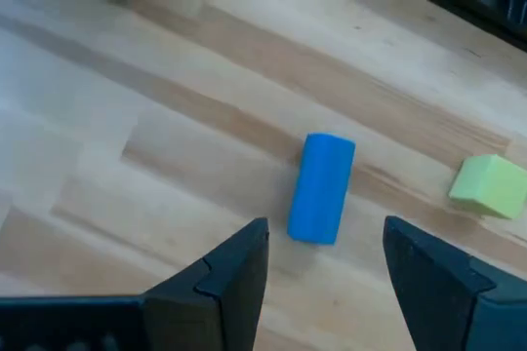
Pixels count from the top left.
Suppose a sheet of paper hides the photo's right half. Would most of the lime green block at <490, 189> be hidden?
Yes
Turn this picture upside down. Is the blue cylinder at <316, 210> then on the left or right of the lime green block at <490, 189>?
Right
